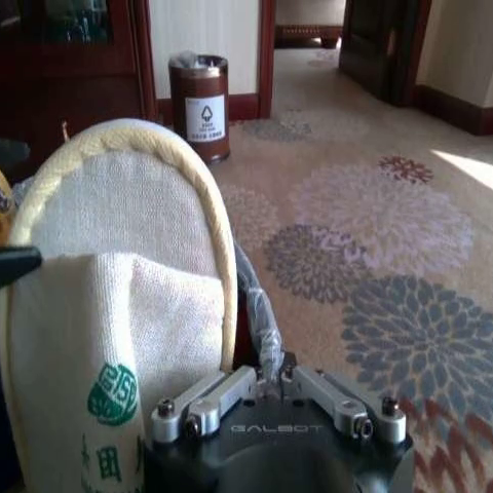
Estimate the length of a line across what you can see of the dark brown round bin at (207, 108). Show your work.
Actual size ≈ 19.4 cm
Edges: (173, 110), (227, 108)
Size in the image = √((227 - 173)² + (110 - 108)²) = 54 px
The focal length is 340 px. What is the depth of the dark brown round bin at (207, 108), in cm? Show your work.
Depth = focal length · actual size / size in the image = 340 · 19.4 / 54 = 122.1 cm
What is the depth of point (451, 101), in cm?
166.7
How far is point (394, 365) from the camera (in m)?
0.64
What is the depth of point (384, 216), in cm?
102.2
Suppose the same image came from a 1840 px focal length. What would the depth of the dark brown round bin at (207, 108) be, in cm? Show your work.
Depth = focal length · actual size / size in the image = 1840 · 19.4 / 54 = 661.0 cm
